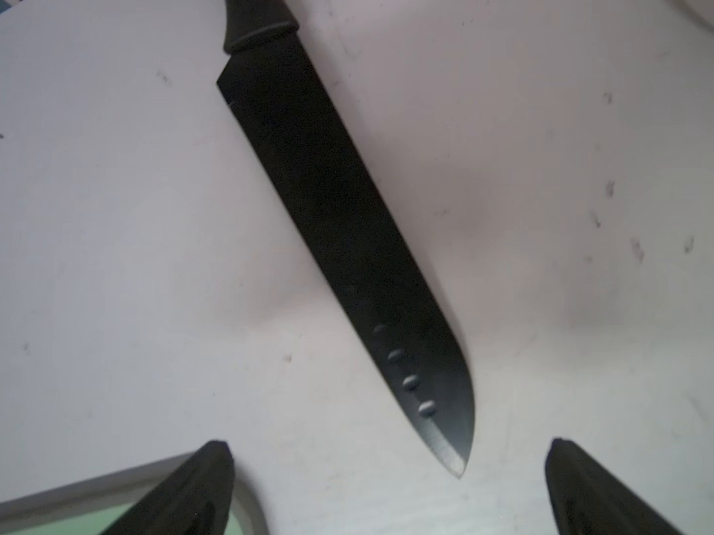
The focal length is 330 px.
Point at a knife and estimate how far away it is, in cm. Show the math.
Position in the image: (349, 245)
Endpoints: (306, 244), (385, 205)
Apparent size = √((385 − 306)² + (244 − 205)²) = 88 px
Physical size ≈ 3.9 cm
Depth = focal length × physical size ÷ apparent size = 330 × 3.9 ÷ 88 = 14.6 cm
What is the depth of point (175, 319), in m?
0.16
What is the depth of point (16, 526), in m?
0.17
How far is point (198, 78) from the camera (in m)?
0.17
